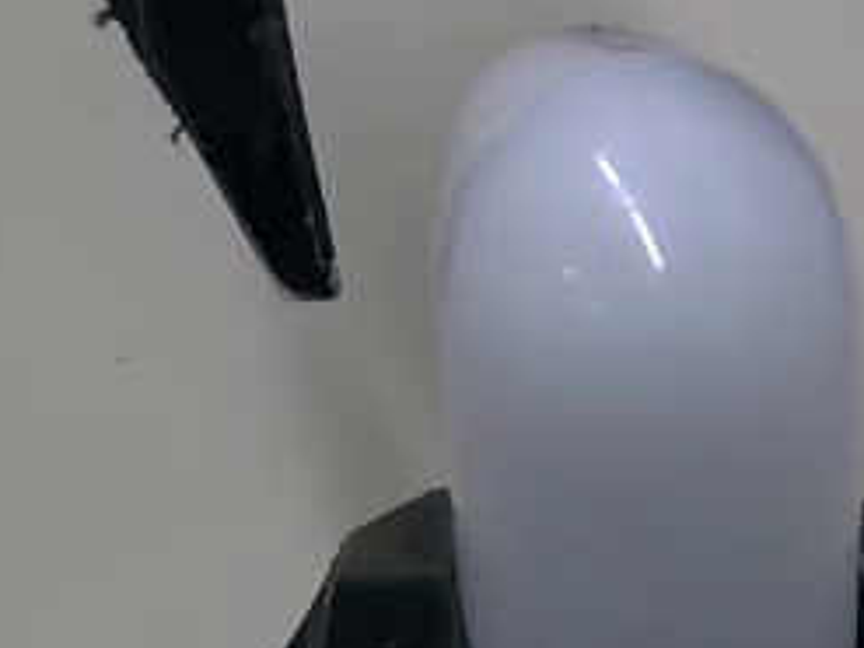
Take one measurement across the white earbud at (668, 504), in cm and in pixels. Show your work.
Actual span ≈ 2.0 cm
Edges: (456, 510), (858, 500)
Apparent span = √((858 − 456)² + (510 − 500)²) = 402 px
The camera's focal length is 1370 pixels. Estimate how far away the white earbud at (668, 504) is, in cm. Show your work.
Depth = focal length × actual span ÷ apparent span = 1370 × 2.0 ÷ 402 = 6.8 cm
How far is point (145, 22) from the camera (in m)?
0.074
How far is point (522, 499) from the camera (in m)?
0.067
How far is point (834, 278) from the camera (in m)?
0.068
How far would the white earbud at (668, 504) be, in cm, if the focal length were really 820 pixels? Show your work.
Depth = focal length × actual span ÷ apparent span = 820 × 2.0 ÷ 402 = 4.1 cm
